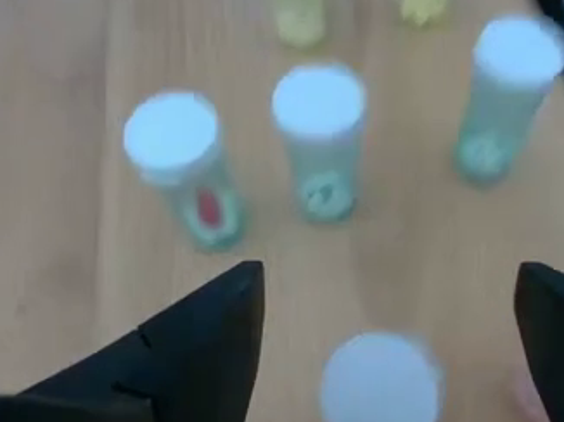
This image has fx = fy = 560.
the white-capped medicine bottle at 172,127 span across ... 2.2 cm.
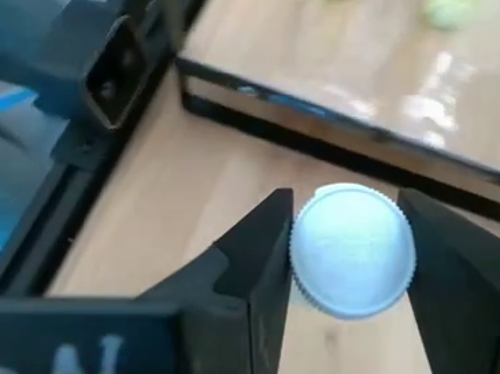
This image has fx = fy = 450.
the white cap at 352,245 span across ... 2.5 cm.
